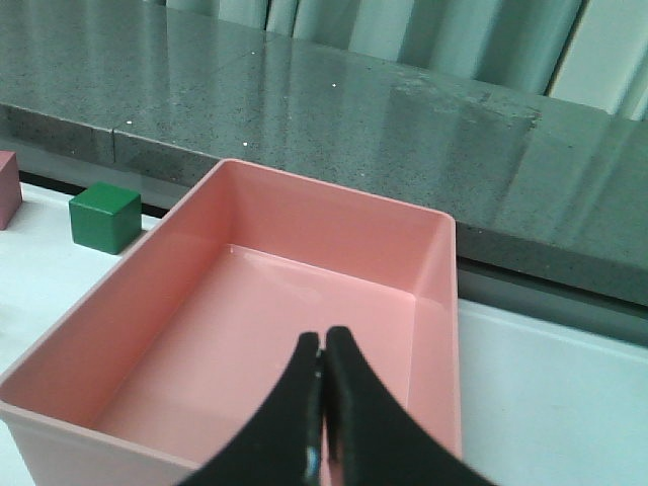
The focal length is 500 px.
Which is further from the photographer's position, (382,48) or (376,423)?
(382,48)

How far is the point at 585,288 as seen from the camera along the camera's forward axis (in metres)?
0.508

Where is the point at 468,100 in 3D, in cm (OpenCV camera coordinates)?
(26.5, -23.5, 90.1)

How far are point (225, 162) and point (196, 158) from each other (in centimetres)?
4.1

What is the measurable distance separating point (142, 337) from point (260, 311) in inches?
4.46

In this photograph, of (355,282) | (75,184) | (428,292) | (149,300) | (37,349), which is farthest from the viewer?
(75,184)

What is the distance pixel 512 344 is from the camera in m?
0.504

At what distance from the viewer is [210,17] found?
1.061 m

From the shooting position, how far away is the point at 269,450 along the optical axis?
0.069 metres

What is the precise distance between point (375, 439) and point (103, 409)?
1.126 feet

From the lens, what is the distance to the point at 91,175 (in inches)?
22.39

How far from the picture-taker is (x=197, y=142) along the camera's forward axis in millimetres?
540

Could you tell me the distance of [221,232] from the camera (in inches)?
20.61

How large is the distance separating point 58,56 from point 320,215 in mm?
450

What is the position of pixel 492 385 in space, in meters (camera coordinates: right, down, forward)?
(0.155, 0.139, 0.452)

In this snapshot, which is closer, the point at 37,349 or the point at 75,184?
the point at 37,349

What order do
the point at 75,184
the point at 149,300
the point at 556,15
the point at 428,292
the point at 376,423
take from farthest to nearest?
the point at 556,15, the point at 75,184, the point at 428,292, the point at 149,300, the point at 376,423

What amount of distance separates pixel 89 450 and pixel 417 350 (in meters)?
0.279

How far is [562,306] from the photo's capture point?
0.538 m

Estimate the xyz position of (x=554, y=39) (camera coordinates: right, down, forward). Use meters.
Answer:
(0.460, -0.377, 0.992)

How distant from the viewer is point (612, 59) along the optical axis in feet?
3.175

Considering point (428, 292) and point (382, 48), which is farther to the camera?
point (382, 48)

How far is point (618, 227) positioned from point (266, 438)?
59.2 centimetres
